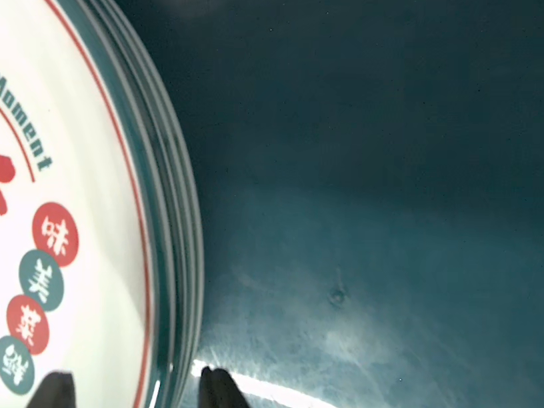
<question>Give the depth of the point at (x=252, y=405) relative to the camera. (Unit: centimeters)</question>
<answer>15.5</answer>
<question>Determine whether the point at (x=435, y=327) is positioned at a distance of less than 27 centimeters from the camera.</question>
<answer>Yes.</answer>
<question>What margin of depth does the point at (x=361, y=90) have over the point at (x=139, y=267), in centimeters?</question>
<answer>2.3</answer>
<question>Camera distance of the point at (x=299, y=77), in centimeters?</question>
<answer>12.8</answer>
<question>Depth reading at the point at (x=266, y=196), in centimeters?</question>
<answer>13.8</answer>
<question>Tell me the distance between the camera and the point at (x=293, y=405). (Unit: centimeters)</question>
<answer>15.2</answer>
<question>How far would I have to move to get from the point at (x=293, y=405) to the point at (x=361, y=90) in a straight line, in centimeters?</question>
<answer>9.0</answer>
